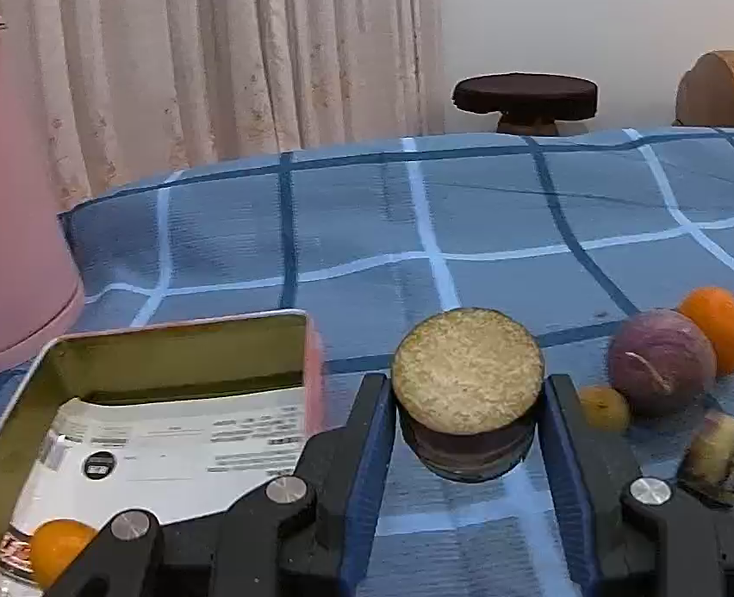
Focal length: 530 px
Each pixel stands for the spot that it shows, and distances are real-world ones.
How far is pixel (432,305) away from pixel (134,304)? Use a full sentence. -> In the real scene, pixel (432,305) and pixel (134,304) are separated by 21.4 centimeters, point to point.
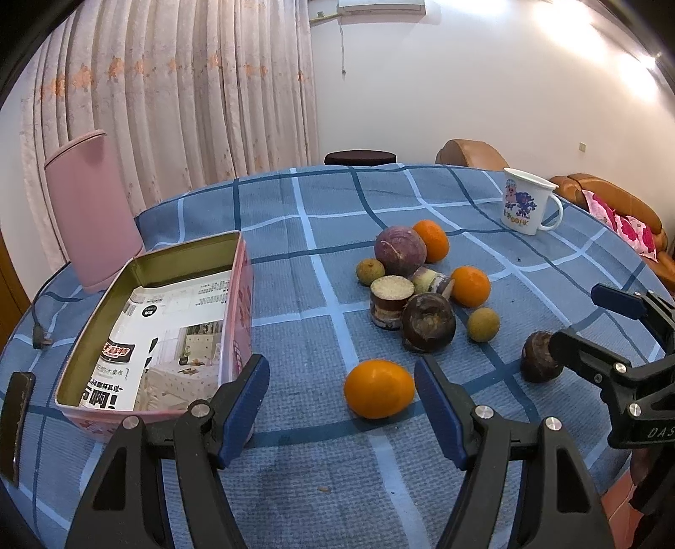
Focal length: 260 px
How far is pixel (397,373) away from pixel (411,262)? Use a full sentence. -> In the real scene, pixel (397,373) and pixel (411,262) are separated by 12.4 centimeters, point to point.
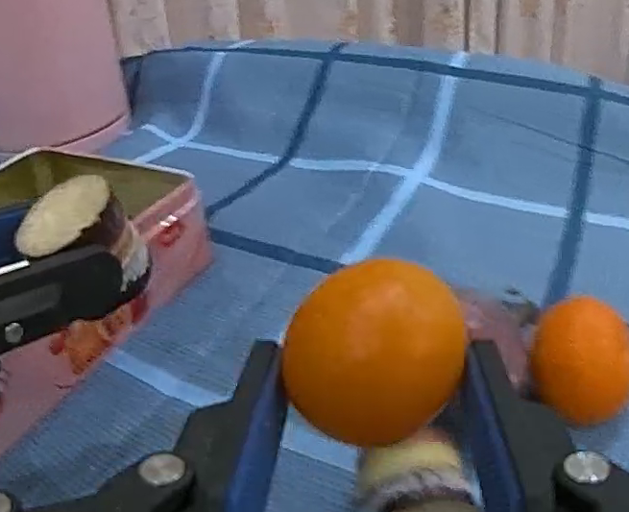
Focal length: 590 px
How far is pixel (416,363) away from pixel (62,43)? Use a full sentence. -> In the real scene, pixel (416,363) and pixel (62,43) are separated by 43.0 centimeters, point to point.
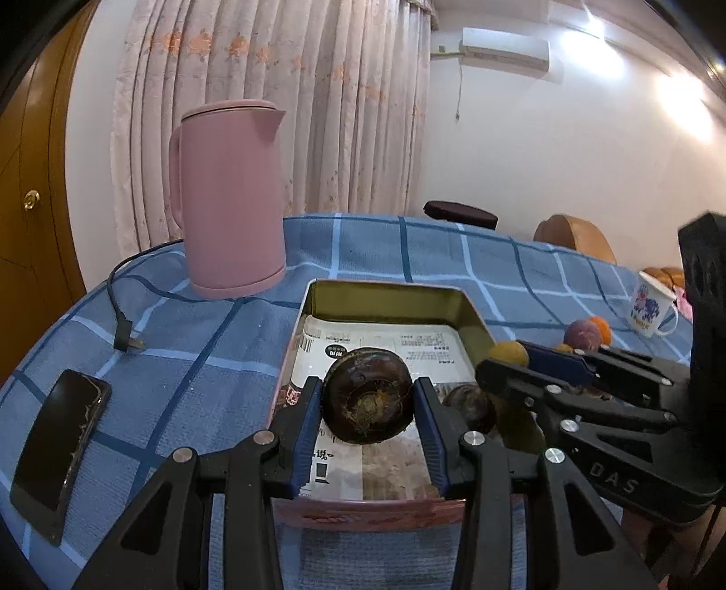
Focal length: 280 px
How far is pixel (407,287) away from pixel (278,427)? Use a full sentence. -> In the real scene, pixel (407,287) and pixel (278,427) are separated by 19.9 centimeters, point to point.
